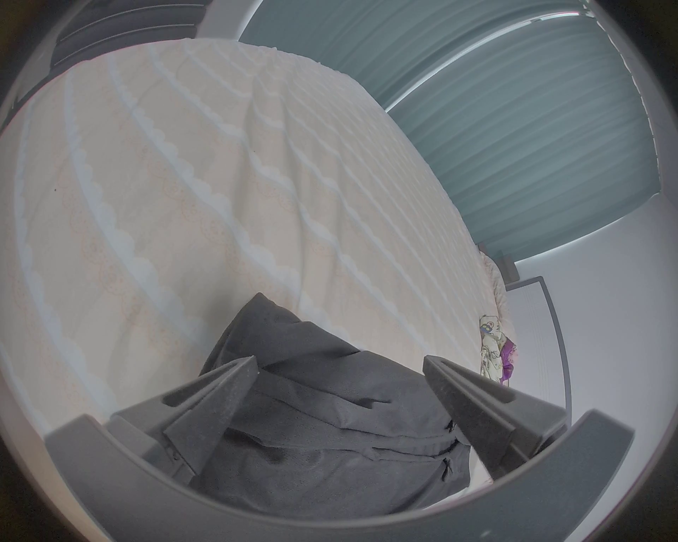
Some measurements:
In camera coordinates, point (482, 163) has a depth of 102.7 centimetres.
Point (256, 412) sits 9.7 centimetres from the camera.
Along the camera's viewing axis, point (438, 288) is 38.0 centimetres out.
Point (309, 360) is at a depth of 13.4 centimetres.
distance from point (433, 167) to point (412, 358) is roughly 149.8 centimetres
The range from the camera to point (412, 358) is 24.2 centimetres.
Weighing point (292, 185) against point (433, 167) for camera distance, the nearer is point (292, 185).
